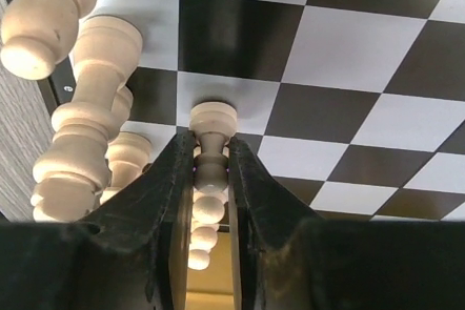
(1) how far to the pale pawn seen at column 213, row 120 from the fingertips
Solution: About 0.8 cm
